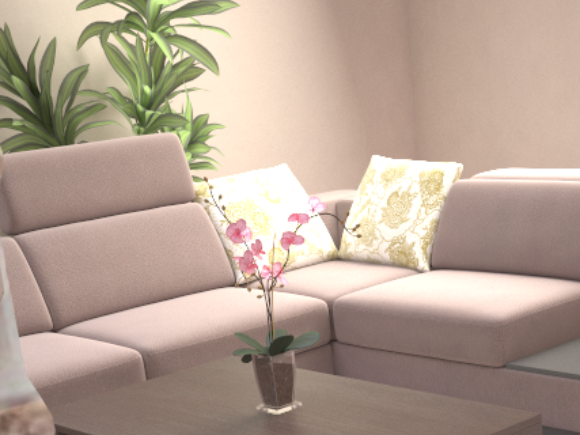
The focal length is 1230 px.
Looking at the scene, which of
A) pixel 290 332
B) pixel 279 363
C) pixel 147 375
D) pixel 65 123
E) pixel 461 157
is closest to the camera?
pixel 279 363

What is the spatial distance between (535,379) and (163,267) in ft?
4.96

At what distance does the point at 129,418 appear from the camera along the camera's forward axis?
3209 millimetres

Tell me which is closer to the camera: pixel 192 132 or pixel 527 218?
pixel 527 218

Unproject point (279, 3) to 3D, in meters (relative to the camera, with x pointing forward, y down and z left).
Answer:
(6.34, -0.99, 0.04)

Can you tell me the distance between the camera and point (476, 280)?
4.32 m

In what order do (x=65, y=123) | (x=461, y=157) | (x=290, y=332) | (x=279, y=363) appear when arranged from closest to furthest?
(x=279, y=363) → (x=290, y=332) → (x=65, y=123) → (x=461, y=157)

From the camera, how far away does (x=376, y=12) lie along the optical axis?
22.2 feet

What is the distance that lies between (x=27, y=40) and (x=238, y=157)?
117 cm

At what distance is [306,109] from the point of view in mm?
6467

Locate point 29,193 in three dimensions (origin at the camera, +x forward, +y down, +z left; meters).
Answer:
(4.43, -0.07, 0.89)

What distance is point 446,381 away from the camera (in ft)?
13.2

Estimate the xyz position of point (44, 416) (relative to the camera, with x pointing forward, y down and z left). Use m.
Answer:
(0.54, 0.09, 0.11)

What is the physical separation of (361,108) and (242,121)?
2.61 ft

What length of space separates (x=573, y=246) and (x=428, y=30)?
2798 millimetres

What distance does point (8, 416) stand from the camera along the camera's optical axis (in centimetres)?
53

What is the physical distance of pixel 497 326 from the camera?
12.5 ft

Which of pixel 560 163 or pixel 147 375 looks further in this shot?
pixel 560 163

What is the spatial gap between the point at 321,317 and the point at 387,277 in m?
0.39

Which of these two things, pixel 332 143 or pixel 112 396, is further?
pixel 332 143

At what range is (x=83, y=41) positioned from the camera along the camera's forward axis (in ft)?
17.2

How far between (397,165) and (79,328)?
1.46 m

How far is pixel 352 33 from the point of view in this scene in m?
6.66
